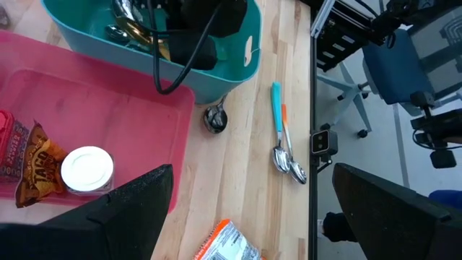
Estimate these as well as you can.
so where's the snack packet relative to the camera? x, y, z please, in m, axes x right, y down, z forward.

(-0.185, 0.023, 0.218)

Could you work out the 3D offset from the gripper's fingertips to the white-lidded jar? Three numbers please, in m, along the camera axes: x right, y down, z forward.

(-0.149, 0.016, 0.113)

